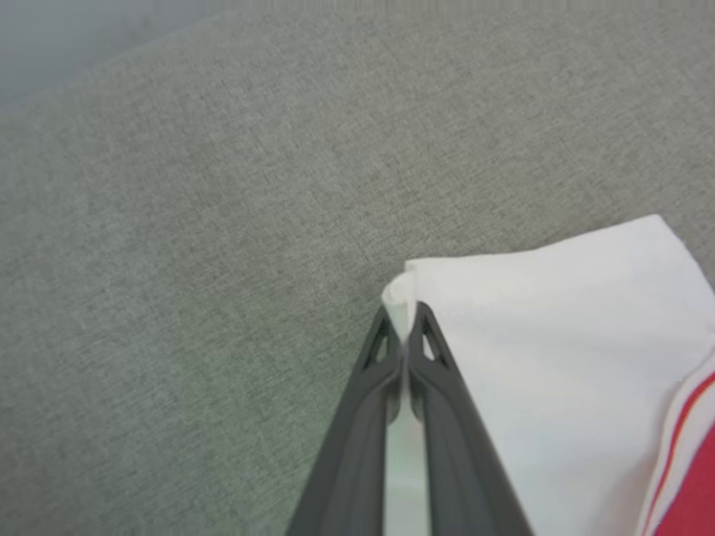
The scene depth at the spot at pixel (232, 366) is 4.3 in.
The estimated depth of the spot at pixel (221, 83) from the camera is 5.4 in.
The camera sees the spot at pixel (71, 106) at a depth of 5.4 in.
The distance from the camera to the spot at pixel (415, 74) is 5.4 in.
Measured from the camera, the spot at pixel (503, 48) is 5.6 in away.
From the spot at pixel (415, 74) to the spot at pixel (553, 427) it is 5.2 in.
